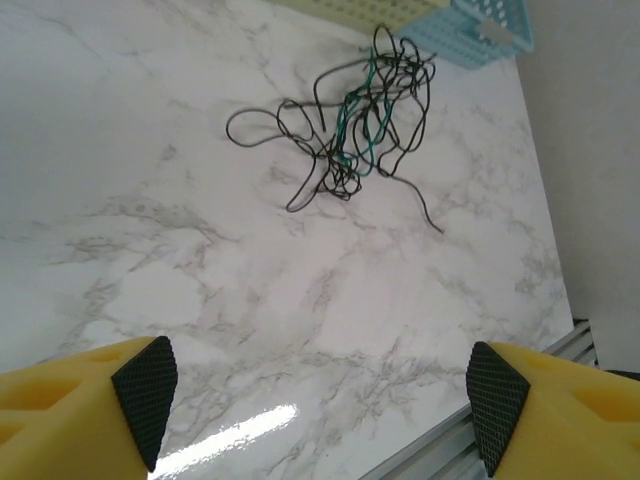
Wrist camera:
What is the distance between the camera and the point at (511, 106)?
0.642m.

What is the distance between the camera and the point at (382, 362)?
0.361m.

What is the distance between the camera and the point at (271, 372)?
0.288m.

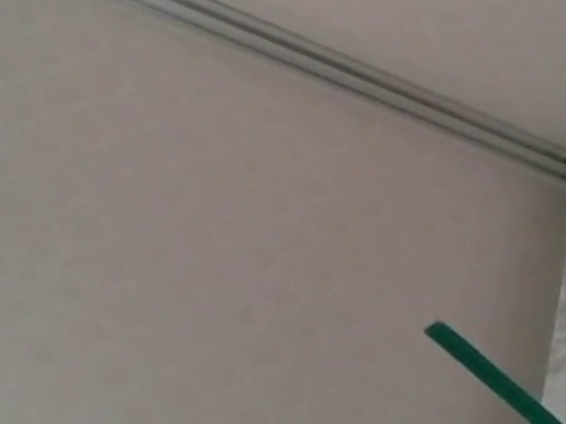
What is the distance between the camera and the point at (540, 0)?
0.670m.

What is the distance between the camera and the point at (363, 251)?
0.870m.

What is the distance between the camera and the point at (448, 227)?
0.910m.

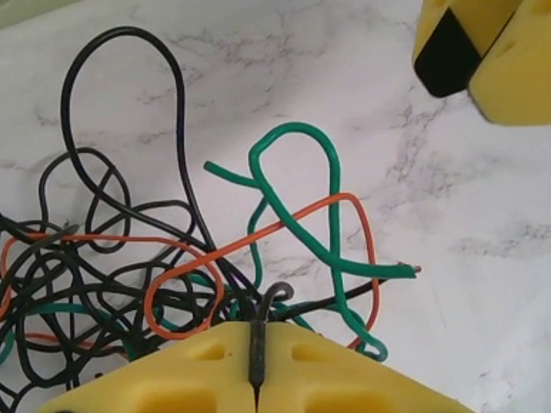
What is the distance between the camera and the point at (57, 272)?
0.223m.

What is the distance between the camera and the point at (528, 245)?
0.356m.

What is the distance between the camera and the point at (129, 399)?
0.070m.

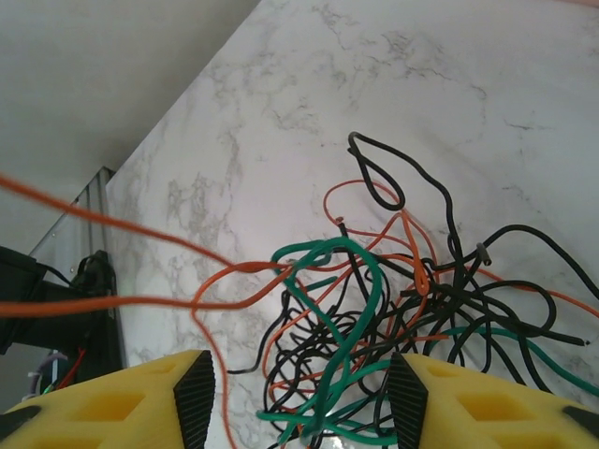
What is the distance between the camera and the point at (436, 282)?
0.193m.

What is the distance between the camera and the point at (7, 199)?
0.582m.

What is the distance between the camera and the point at (472, 297)?
0.180m.

